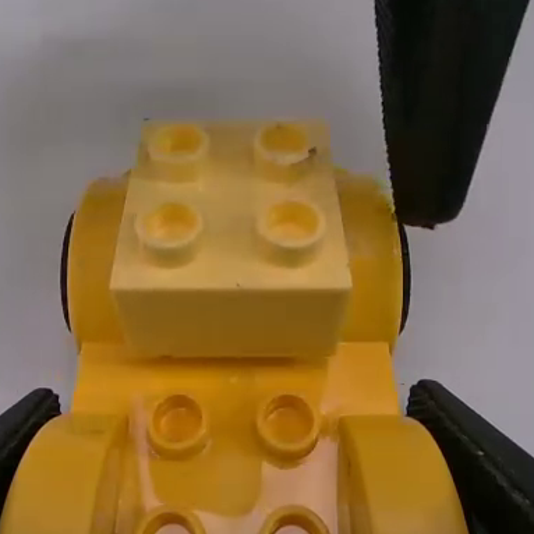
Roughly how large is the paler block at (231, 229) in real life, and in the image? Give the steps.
Actual span ≈ 3.8 cm
Edges: (229, 357), (233, 123)
Span in the image = √((233 − 229)² + (357 − 123)²) = 234 px
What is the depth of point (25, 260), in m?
0.126
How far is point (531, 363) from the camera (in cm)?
11.0
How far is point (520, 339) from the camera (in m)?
0.113
